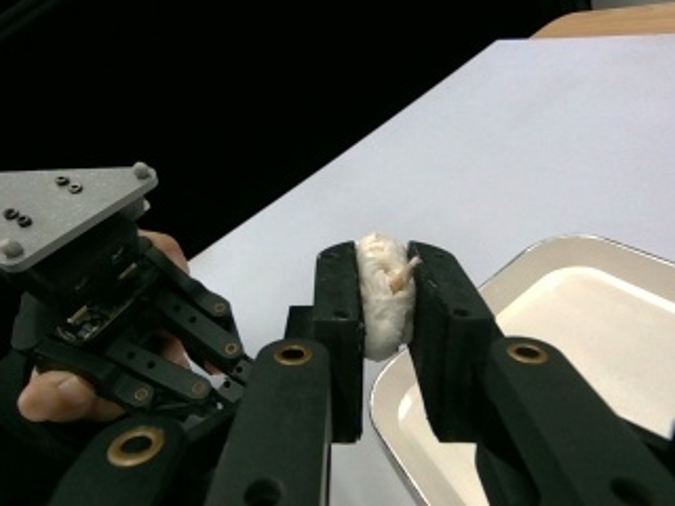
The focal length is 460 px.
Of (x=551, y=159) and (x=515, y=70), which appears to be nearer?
(x=551, y=159)

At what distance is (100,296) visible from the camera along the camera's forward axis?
0.20 meters

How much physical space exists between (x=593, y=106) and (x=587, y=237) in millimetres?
178

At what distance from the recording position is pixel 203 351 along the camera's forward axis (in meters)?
0.20

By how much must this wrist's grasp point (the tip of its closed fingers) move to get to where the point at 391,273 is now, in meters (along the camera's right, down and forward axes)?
(0.002, -0.002, -0.017)

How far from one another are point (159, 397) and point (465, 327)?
0.507 feet

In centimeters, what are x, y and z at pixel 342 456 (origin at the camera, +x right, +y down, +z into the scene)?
(0.3, 10.7, 24.0)

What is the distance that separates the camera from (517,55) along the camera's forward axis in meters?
0.51

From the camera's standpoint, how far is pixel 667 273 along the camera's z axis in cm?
20.3

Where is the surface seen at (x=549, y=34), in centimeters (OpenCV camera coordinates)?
(26.0, -26.8, 55.7)

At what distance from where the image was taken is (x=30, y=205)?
169mm

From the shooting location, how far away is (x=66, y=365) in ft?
0.63

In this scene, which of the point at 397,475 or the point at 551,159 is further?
the point at 551,159

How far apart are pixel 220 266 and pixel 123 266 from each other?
0.974 feet

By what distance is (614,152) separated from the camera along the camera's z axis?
306 mm

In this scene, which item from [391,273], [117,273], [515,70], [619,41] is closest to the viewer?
[391,273]

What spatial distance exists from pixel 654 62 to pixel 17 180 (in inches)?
17.16

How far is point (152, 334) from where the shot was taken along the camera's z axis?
0.21 metres

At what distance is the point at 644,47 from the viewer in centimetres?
38.4

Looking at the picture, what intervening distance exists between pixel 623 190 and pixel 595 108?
0.372ft

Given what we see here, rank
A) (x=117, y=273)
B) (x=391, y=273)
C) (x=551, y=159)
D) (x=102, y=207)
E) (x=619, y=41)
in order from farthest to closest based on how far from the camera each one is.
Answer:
(x=619, y=41)
(x=551, y=159)
(x=117, y=273)
(x=102, y=207)
(x=391, y=273)

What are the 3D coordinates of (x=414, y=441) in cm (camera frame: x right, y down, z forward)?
(3.8, 9.2, 22.3)

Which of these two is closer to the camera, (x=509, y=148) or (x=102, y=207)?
(x=102, y=207)

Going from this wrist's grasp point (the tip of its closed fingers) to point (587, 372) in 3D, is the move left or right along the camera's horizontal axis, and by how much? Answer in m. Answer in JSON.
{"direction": "right", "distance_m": 0.103}

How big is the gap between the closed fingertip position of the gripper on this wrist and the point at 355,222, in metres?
0.30

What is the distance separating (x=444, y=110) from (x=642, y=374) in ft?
1.22

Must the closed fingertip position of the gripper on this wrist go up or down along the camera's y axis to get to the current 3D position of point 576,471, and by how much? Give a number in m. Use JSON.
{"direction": "down", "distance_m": 0.016}
